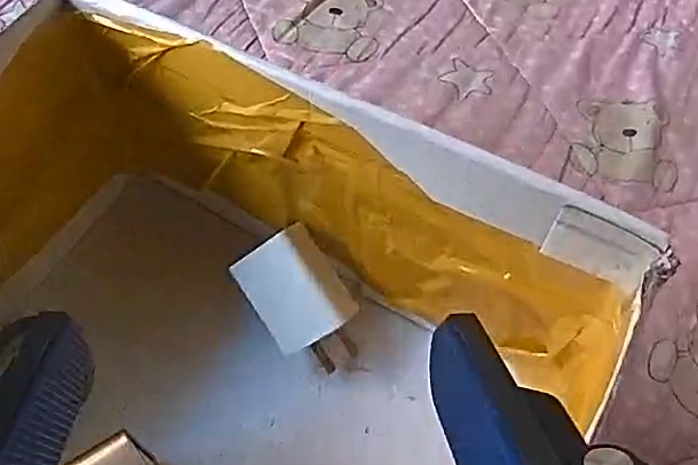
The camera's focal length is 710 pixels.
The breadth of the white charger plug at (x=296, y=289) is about 3 cm.
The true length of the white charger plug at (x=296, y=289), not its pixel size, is 6 cm.
